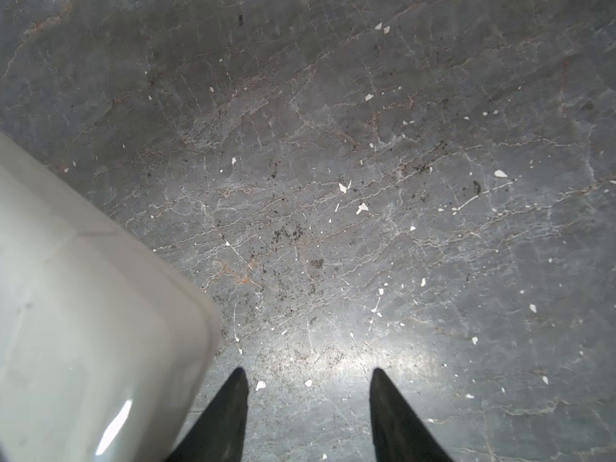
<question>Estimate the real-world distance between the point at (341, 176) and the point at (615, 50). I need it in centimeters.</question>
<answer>A string stretched from the point at (341, 176) to the point at (615, 50) would measure 21.3 cm.</answer>
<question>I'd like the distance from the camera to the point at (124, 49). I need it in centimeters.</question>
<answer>The z-distance from the camera to the point at (124, 49) is 27.8 cm.</answer>
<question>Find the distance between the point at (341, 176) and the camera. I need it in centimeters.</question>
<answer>The depth of the point at (341, 176) is 23.6 cm.</answer>
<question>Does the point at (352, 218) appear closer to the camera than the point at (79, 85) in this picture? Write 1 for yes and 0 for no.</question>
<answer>1</answer>
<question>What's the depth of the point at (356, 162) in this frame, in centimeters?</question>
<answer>The camera depth at the point at (356, 162) is 23.3 cm.</answer>
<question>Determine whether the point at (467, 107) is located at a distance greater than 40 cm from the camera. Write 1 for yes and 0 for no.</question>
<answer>0</answer>
